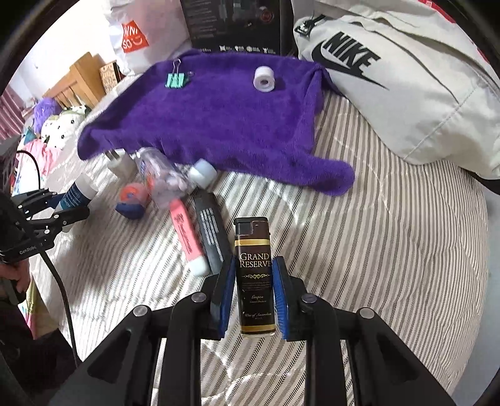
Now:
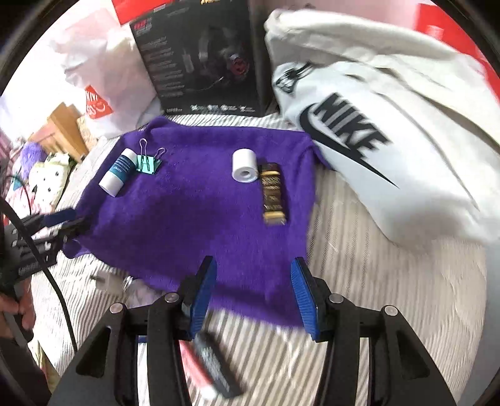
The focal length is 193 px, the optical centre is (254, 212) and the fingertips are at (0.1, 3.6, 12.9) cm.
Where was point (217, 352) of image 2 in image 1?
[217, 215]
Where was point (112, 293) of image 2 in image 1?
[123, 172]
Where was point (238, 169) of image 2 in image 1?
[259, 76]
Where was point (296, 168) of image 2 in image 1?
[307, 81]
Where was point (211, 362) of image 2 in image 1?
[208, 226]
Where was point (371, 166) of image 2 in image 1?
[366, 77]
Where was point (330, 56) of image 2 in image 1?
[339, 11]
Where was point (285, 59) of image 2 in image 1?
[304, 12]
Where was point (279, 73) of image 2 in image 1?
[299, 23]
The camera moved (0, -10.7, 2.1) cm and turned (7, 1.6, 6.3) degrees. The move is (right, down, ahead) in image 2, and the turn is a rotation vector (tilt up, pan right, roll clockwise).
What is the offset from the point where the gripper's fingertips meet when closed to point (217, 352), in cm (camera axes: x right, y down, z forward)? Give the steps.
Same point in image 1: (217, 215)
Lens distortion: too large to triangulate
Estimated depth ~ 14.5 cm
Right of the camera ~ -3.5 cm
Down from the camera ~ 13.3 cm
Offset = (right, down, depth) - fingertips = (-3.5, 13.3, 14.5) - (0.1, 3.6, 12.9) = (-3.6, 9.7, 1.6) cm
Between the fingers? no
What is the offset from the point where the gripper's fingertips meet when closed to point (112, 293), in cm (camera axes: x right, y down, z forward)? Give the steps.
Same point in image 1: (123, 172)
Lens distortion: too large to triangulate
Estimated depth ~ 17.2 cm
Right of the camera ~ -17.2 cm
Down from the camera ~ 9.8 cm
Offset = (right, down, depth) - fingertips = (-17.2, 9.8, 17.2) - (0.1, 3.6, 12.9) = (-17.3, 6.2, 4.3) cm
Between the fingers? no
